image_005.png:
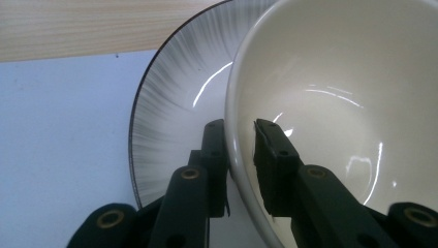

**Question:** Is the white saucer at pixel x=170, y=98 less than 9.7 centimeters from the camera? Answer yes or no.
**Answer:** no

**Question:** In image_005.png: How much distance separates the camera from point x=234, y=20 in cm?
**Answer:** about 13.6 centimeters

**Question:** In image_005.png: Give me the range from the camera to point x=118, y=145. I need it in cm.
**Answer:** about 12.5 centimeters

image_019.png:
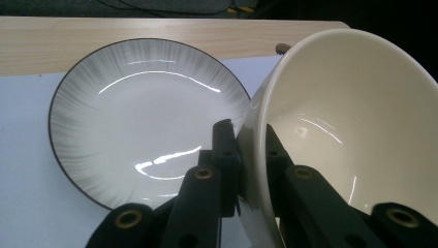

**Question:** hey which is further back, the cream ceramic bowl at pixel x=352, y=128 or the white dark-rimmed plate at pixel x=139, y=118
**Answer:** the white dark-rimmed plate

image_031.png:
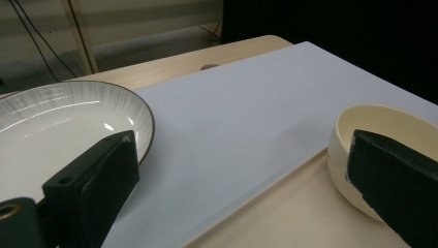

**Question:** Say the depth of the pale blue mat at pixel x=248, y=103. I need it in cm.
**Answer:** about 31.8 centimeters

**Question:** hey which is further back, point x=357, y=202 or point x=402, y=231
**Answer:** point x=357, y=202

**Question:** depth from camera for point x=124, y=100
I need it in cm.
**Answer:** about 26.3 centimeters

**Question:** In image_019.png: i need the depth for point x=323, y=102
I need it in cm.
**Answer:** about 12.3 centimeters

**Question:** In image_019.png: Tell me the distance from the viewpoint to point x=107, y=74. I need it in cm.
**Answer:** about 21.5 centimeters

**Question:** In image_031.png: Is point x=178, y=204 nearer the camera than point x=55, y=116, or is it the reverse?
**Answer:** point x=178, y=204

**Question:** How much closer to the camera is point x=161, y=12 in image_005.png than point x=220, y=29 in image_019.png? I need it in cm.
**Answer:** 17.1 centimeters

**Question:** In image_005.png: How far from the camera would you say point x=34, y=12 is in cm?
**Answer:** about 17.1 centimeters

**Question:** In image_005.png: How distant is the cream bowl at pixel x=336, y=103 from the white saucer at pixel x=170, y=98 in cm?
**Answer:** about 9.0 centimeters

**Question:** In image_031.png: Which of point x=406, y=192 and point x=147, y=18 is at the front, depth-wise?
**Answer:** point x=406, y=192

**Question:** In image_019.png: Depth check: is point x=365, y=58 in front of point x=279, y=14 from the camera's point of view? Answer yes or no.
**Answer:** yes

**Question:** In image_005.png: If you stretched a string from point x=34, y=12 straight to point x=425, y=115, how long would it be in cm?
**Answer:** about 25.8 centimeters

